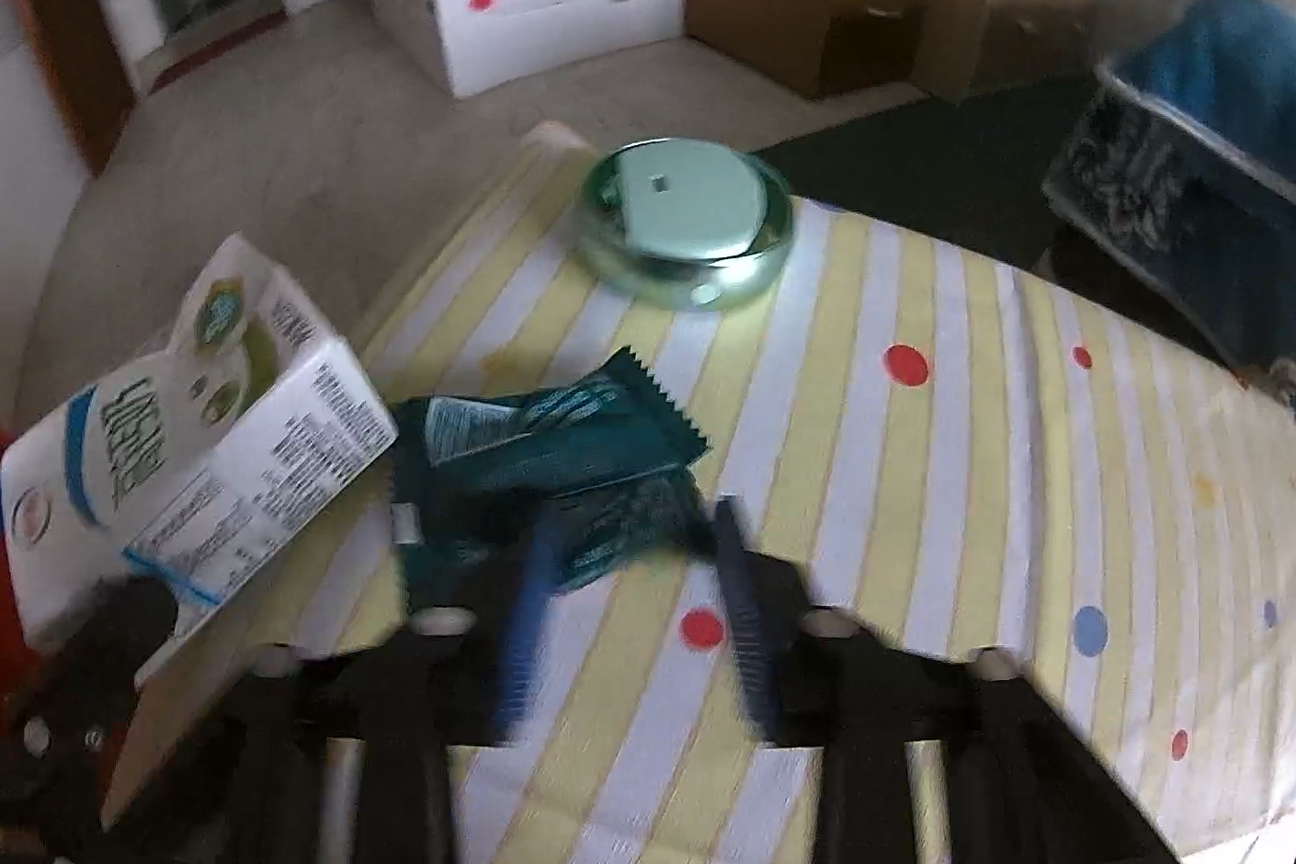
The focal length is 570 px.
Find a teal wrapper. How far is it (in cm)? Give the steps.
Position in the image: (604, 450)
Opposite edges: (398, 516), (706, 443)
Span in pixels = √((706 - 398)² + (516 - 443)²) = 317 px
Actual span ≈ 7.3 cm
Depth = focal length · actual span / span in pixels = 570 · 7.3 / 317 = 13.1 cm
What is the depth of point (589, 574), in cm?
11.8
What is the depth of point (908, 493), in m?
0.130
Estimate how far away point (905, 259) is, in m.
0.180
